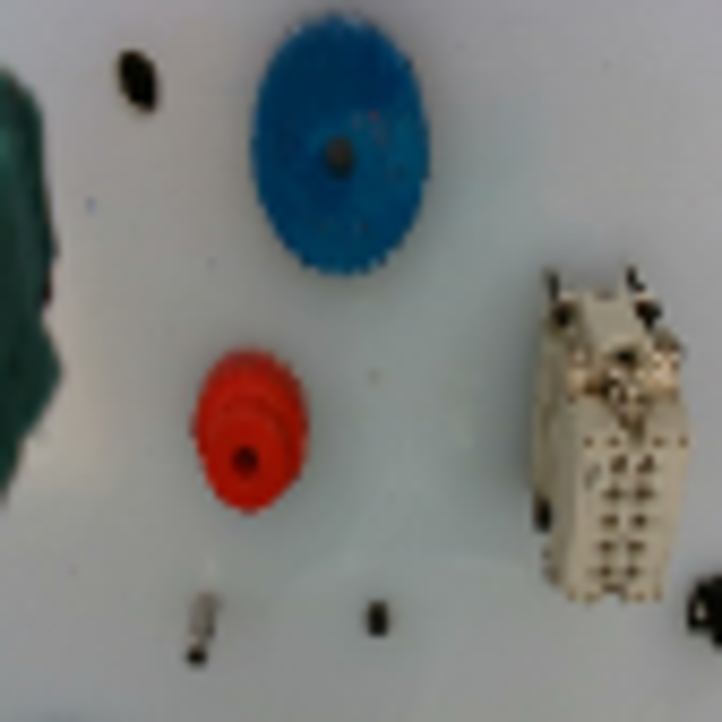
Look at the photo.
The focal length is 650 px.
measured depth of the red gear:
0.271 m.
